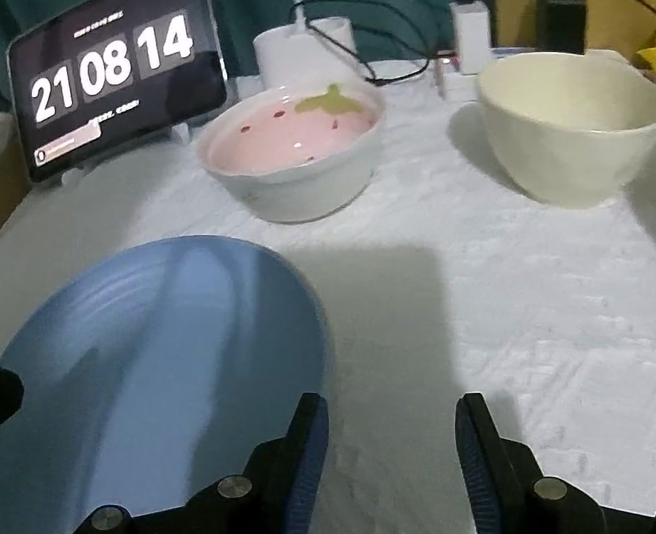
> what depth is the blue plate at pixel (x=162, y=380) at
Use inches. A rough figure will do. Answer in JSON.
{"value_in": 8}
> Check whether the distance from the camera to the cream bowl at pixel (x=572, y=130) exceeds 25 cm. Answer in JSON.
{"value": false}
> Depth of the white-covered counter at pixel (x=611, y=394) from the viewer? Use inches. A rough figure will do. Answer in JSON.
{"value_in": 6}
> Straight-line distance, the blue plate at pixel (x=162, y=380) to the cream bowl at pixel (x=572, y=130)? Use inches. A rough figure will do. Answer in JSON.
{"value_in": 9}
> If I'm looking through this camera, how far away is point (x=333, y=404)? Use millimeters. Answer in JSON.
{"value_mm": 185}
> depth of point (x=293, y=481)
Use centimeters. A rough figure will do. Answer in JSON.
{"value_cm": 8}
